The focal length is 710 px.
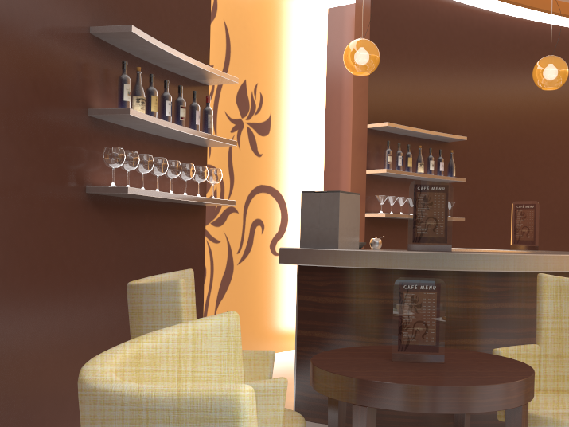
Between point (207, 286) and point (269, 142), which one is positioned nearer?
point (207, 286)

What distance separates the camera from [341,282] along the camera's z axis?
401cm

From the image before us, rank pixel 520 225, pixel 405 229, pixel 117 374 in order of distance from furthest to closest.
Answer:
pixel 405 229 > pixel 520 225 > pixel 117 374

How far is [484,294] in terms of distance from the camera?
390 cm

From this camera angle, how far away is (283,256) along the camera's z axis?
13.7 feet

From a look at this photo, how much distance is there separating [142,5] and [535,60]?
5.51 meters

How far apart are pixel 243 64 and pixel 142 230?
2.67m

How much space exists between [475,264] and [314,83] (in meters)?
4.08

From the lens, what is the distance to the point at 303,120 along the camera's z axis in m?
7.35

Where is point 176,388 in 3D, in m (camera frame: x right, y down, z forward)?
(-0.11, 0.18, 0.74)

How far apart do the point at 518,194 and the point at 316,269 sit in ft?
16.1

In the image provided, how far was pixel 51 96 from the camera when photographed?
140 inches

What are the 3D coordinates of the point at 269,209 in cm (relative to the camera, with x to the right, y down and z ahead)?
(-15, -4, 692)

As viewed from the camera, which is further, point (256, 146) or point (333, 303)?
point (256, 146)

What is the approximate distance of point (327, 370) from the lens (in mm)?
2575

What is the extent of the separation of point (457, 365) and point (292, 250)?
1588mm

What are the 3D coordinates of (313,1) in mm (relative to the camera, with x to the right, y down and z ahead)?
(313, -2225, 7490)

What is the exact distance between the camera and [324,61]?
7.64 metres

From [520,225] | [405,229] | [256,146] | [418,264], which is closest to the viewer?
[418,264]

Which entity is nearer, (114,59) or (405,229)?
(114,59)

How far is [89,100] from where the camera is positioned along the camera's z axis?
393 cm

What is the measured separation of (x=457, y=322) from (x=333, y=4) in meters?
5.37

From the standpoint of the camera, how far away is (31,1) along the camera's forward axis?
3.38 metres
